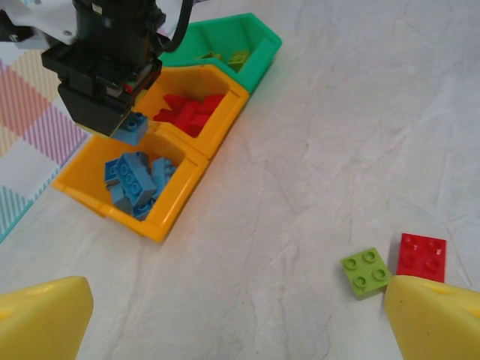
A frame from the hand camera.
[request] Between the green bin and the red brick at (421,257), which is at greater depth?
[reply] the green bin
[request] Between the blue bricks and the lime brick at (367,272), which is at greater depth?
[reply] the blue bricks
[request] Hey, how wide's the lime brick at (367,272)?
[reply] 3.2 centimeters
